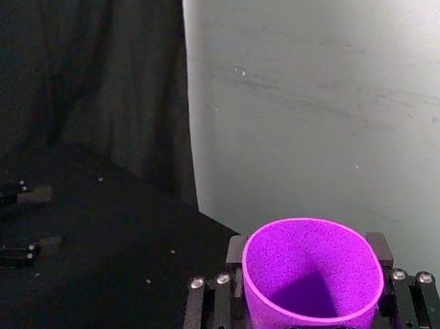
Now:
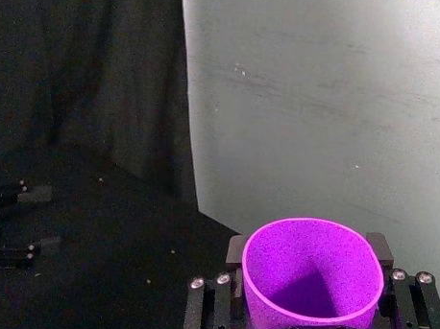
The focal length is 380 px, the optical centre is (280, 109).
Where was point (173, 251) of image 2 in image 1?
[173, 251]
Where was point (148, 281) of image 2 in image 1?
[148, 281]
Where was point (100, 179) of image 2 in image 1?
[100, 179]
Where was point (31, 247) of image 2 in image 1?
[31, 247]
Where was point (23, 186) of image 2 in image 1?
[23, 186]
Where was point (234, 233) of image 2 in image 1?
[234, 233]
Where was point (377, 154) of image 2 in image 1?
[376, 155]
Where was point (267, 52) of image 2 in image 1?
[267, 52]
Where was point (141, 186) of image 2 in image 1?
[141, 186]
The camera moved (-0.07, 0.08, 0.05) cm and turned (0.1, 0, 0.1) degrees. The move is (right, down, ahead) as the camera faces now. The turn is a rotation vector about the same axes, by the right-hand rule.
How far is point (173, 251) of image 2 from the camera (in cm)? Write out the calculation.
In image 1: (173, 251)
Lens distortion: small
Without the rotation = (173, 251) rotated by (-0.1, 0, -0.1) degrees = (173, 252)
Shift in y = 252 − 251 = 1 px, too small to triangulate
Depth by eye ≈ 54.2 cm
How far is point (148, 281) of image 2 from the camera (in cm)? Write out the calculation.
In image 1: (148, 281)
Lens distortion: small
Without the rotation = (148, 281) rotated by (-0.1, 0, -0.1) degrees = (148, 282)
Shift in y = 282 − 281 = 1 px, too small to triangulate
Depth by eye ≈ 48.7 cm
